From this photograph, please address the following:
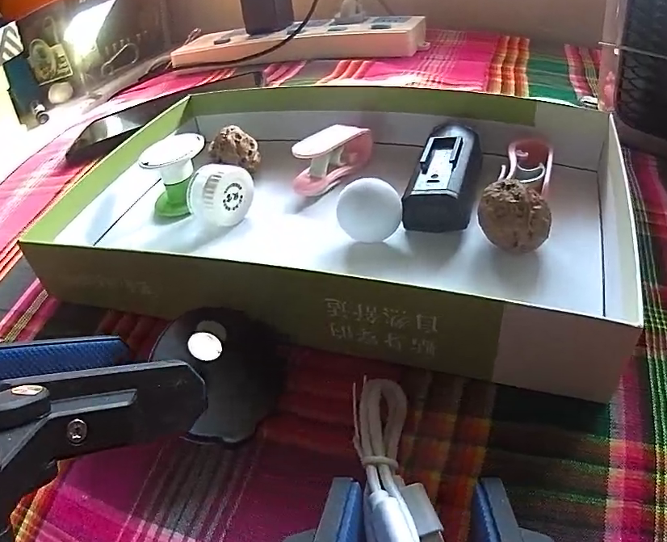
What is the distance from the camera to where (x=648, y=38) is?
0.20m

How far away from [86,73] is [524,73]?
49.8cm

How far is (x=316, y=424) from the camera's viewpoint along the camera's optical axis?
0.14m

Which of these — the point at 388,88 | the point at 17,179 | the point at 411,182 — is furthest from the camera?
the point at 17,179

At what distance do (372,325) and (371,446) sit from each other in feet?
0.11

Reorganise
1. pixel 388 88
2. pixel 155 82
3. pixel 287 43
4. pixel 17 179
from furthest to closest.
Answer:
pixel 155 82 > pixel 287 43 > pixel 17 179 > pixel 388 88

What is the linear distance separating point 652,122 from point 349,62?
10.12 inches

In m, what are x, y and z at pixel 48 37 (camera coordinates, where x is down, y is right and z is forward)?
(-0.314, -0.371, 0.512)

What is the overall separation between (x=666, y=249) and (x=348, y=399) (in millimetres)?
151

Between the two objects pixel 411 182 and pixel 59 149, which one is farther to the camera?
pixel 59 149

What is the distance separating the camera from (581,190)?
21.3cm

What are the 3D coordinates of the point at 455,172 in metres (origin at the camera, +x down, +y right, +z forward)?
(-0.042, 0.049, 0.199)

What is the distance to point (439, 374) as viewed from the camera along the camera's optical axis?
14.8 centimetres

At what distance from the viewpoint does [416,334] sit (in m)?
0.14

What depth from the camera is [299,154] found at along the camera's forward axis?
0.22m

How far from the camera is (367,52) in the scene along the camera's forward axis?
41.7cm

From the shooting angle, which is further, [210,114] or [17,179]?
[17,179]

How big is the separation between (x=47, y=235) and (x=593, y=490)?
0.24 meters

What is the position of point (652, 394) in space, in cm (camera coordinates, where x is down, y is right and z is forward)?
(3.6, 10.0, 12.9)

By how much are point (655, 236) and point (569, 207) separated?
42 mm

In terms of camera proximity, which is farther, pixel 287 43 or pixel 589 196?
pixel 287 43

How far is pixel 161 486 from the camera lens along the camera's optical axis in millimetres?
134

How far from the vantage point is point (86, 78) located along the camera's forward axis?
538 mm
